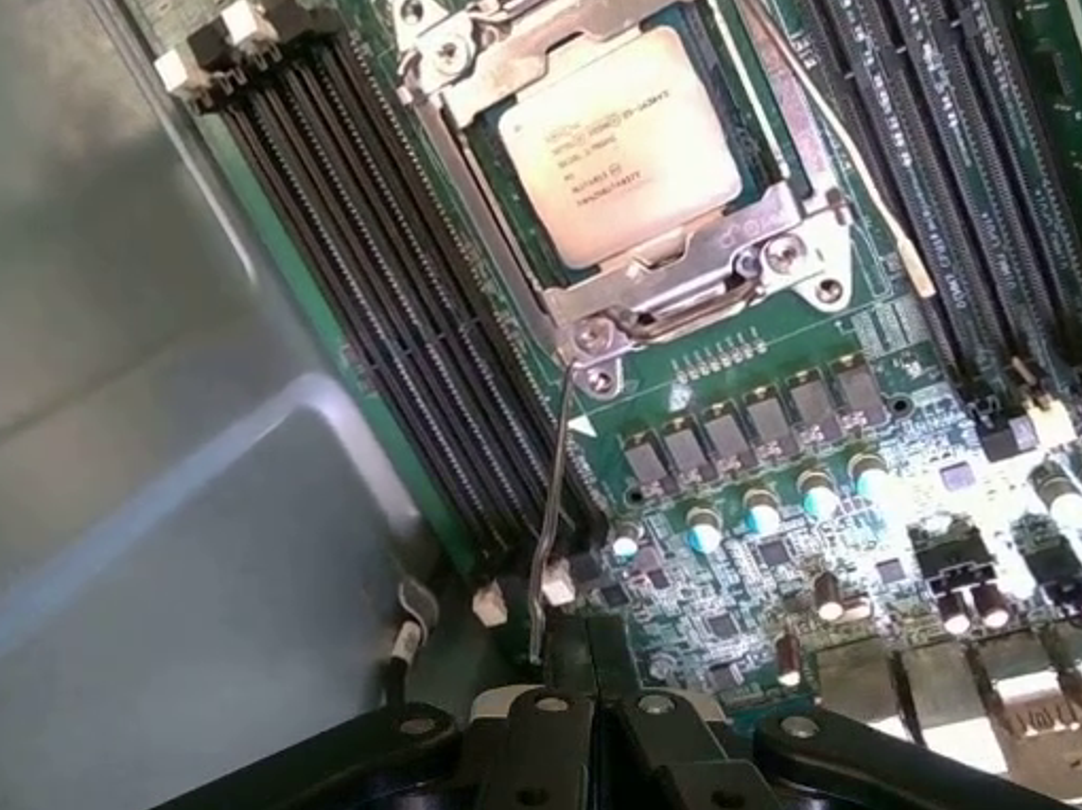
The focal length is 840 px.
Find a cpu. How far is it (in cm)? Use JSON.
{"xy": [618, 147], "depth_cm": 17.6}
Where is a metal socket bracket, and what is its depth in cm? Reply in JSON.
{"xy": [482, 68], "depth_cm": 17.6}
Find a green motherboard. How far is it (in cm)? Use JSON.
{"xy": [845, 397], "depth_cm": 18.9}
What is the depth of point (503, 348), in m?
0.205
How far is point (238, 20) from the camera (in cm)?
17.3
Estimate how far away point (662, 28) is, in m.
0.166
